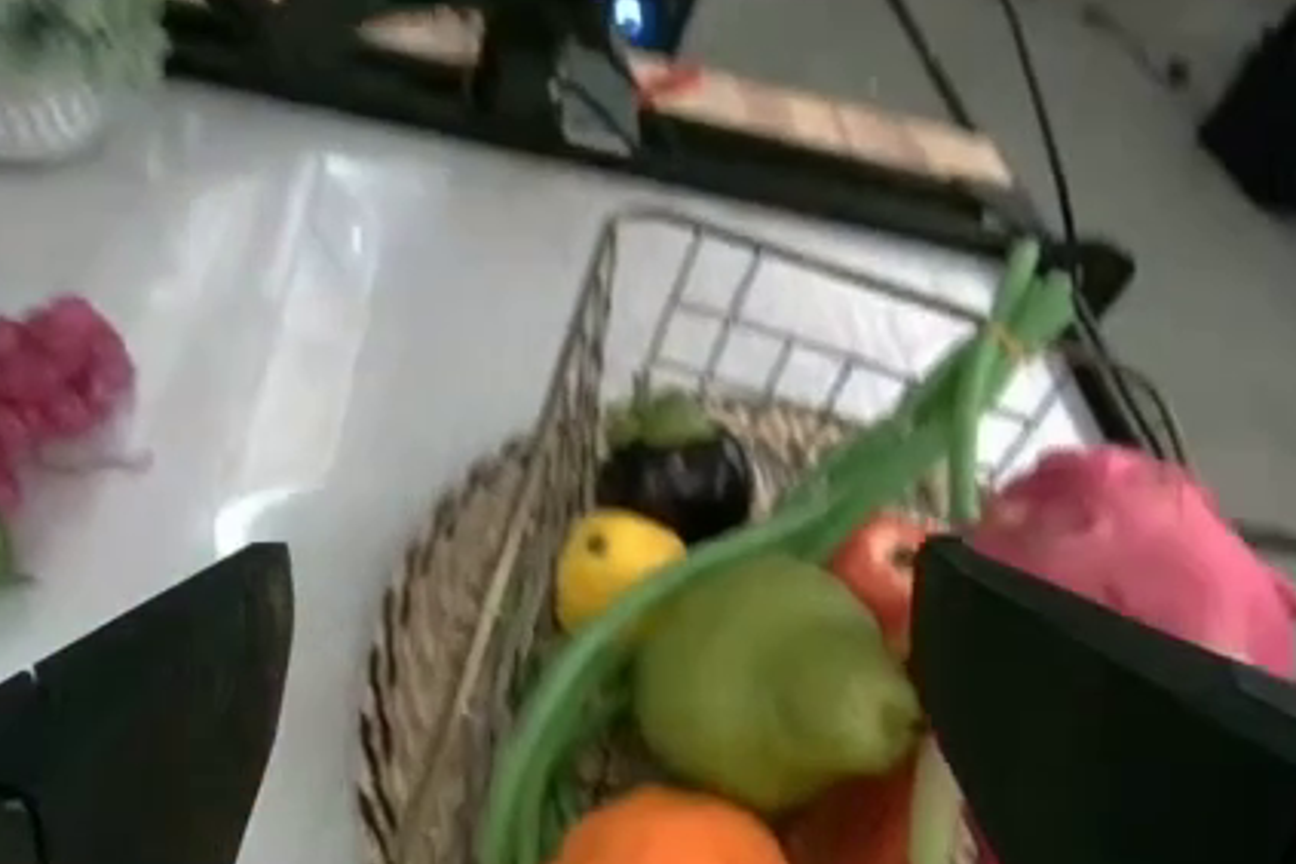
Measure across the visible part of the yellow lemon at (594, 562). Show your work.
Actual size ≈ 4.1 cm
Edge pixels: (556, 589), (654, 521)
Apparent size = sqrt((654 - 556)^2 + (589 - 521)^2) = 119 px
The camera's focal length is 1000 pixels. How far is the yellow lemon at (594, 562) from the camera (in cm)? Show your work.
Distance = focal length * actual size / apparent size = 1000 * 4.1 / 119 = 34.5 cm
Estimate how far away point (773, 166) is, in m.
0.67
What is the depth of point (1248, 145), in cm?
284.8
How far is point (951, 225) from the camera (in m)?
0.67
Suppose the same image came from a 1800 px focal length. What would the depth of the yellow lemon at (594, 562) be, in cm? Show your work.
Distance = focal length * actual size / apparent size = 1800 * 4.1 / 119 = 62.0 cm
